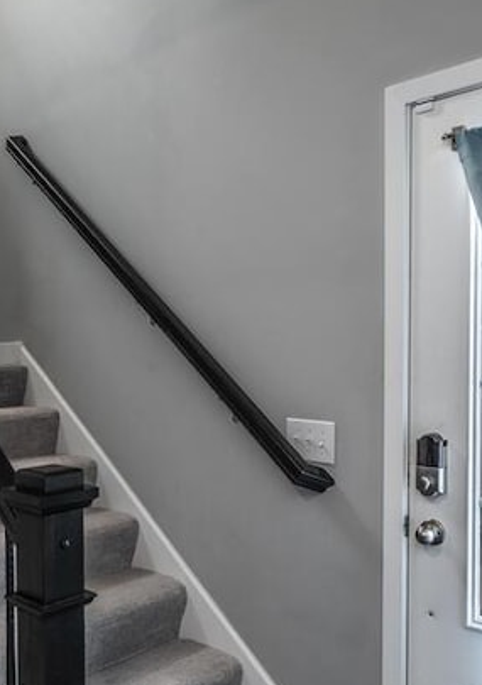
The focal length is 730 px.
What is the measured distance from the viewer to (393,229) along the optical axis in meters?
1.93

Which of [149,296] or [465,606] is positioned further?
[149,296]

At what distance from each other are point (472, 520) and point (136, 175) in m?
1.59

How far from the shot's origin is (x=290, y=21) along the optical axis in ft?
7.30

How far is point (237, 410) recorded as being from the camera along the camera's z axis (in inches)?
83.2

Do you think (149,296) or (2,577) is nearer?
(2,577)

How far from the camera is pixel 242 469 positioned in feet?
7.19

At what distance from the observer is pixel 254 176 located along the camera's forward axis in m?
2.26

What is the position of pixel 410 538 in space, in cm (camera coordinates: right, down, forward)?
(43, 51, 185)

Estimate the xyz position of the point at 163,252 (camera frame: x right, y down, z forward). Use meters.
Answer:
(-0.26, -0.28, 2.49)

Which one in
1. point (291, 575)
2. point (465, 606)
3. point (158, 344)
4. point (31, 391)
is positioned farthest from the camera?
point (31, 391)

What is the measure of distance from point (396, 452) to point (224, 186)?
3.22ft

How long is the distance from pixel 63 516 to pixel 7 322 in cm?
210

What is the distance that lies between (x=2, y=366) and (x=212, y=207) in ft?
3.58

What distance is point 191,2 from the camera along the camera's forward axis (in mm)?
2498

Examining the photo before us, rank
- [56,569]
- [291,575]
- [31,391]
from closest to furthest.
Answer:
[56,569]
[291,575]
[31,391]

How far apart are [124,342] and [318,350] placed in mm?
809

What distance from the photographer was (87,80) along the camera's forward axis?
2.83 metres

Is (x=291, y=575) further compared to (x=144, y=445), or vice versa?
(x=144, y=445)

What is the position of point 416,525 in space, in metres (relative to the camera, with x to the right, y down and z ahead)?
(0.44, 0.47, 1.84)

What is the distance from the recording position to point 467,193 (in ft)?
6.05

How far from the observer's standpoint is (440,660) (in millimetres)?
1768

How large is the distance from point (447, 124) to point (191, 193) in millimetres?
836
